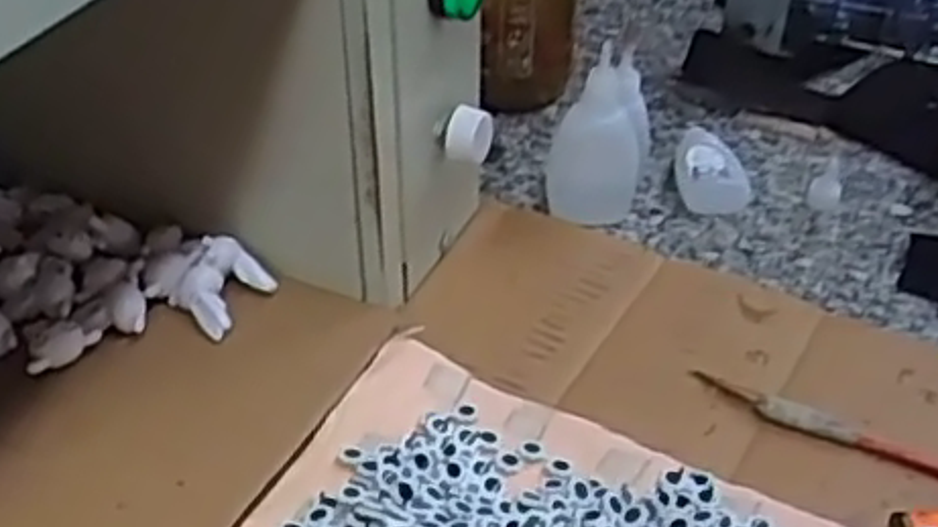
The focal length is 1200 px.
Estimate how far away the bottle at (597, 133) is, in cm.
61.5
